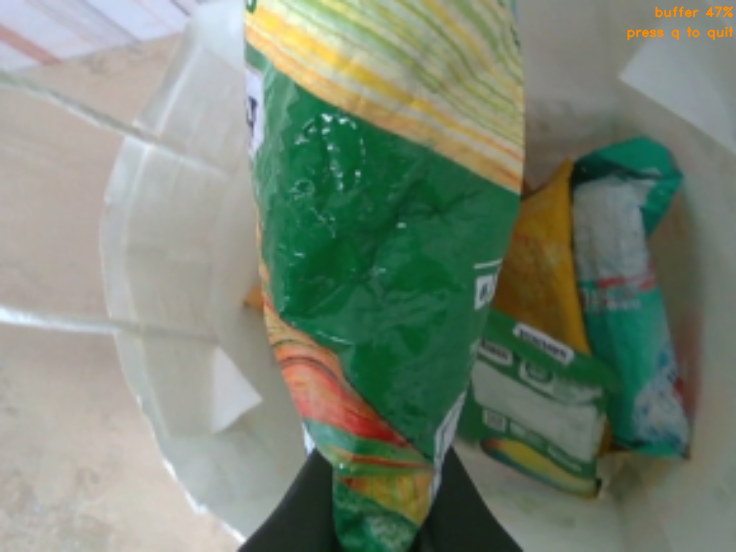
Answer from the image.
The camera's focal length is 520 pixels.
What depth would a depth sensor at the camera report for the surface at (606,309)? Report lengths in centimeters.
23.6 cm
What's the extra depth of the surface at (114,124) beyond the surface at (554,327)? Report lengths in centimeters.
29.6 cm
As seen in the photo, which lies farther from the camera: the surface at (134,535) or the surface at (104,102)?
the surface at (104,102)
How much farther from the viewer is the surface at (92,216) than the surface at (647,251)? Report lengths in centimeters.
32.8 cm
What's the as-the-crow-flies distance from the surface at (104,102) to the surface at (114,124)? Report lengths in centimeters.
3.6 cm
